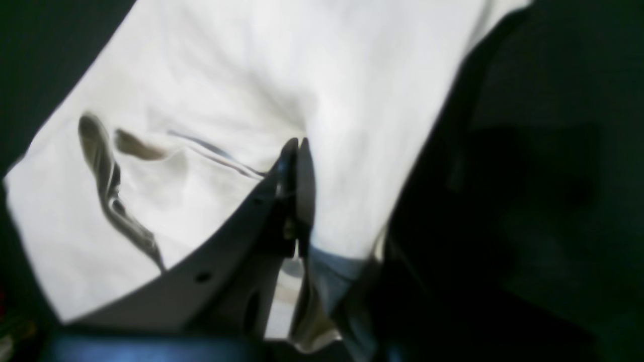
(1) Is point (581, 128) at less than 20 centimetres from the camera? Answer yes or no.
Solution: yes
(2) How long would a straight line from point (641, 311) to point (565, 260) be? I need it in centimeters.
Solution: 3.5 centimetres
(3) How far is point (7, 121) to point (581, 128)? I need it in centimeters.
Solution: 44.5 centimetres
